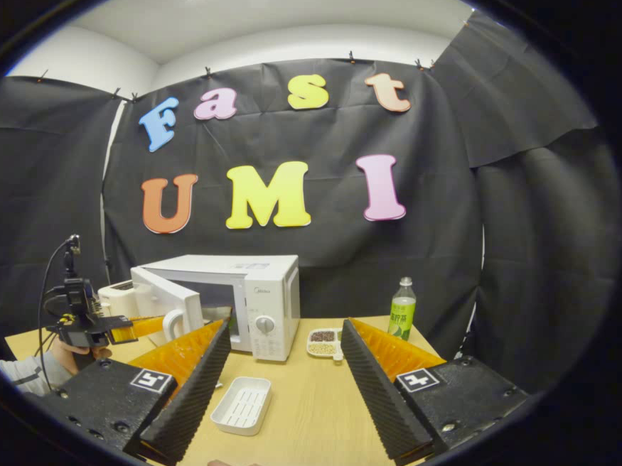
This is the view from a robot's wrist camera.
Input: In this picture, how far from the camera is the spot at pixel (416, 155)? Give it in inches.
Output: 30.8 inches.
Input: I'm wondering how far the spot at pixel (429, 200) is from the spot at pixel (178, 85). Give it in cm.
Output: 140.8 centimetres.
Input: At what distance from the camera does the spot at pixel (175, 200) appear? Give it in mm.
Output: 845 millimetres.
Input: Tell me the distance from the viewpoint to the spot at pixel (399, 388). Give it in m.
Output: 0.066 metres.
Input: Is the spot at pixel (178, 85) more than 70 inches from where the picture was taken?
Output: No.
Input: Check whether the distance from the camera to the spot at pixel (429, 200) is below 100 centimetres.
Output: Yes.
